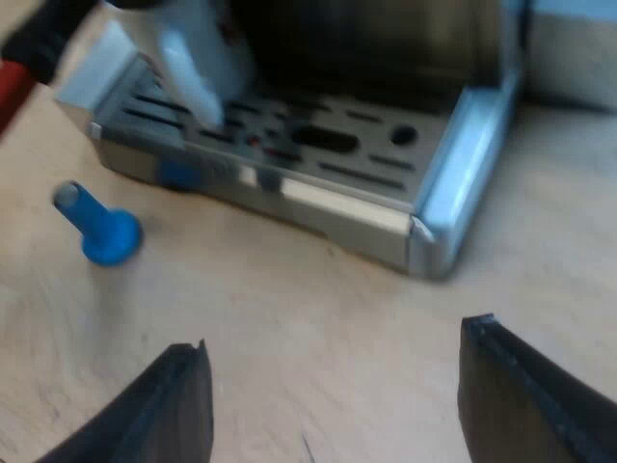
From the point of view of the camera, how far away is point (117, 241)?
18.41 inches

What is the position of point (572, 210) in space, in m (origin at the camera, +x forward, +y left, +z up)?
(0.396, -0.170, 0.021)

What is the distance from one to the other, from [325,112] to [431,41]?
86mm

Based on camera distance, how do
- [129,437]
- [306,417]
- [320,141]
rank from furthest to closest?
[320,141] > [306,417] > [129,437]

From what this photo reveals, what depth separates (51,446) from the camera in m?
0.41

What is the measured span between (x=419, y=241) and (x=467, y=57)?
0.13 meters

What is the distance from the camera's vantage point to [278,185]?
410 millimetres

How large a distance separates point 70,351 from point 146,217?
11.8cm

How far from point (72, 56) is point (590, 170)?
19.59 inches

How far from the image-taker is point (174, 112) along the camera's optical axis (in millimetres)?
452

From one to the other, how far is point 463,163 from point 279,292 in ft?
0.51

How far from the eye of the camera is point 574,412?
79 mm

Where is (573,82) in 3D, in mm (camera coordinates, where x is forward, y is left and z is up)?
(433, -186, 116)

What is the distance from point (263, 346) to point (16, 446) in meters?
0.19

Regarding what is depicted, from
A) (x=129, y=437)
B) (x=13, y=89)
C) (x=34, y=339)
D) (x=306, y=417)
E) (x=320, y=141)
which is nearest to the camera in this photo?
(x=129, y=437)

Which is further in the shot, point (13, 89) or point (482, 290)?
point (482, 290)

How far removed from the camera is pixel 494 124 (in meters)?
0.38

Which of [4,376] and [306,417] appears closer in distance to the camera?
[306,417]

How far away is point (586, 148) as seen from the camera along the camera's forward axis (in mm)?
413

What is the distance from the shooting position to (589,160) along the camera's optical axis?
0.41 meters

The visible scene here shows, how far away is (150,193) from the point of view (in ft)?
1.63

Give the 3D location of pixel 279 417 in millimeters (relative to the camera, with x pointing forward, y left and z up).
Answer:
(384, 25, -114)

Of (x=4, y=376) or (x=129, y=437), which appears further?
(x=4, y=376)
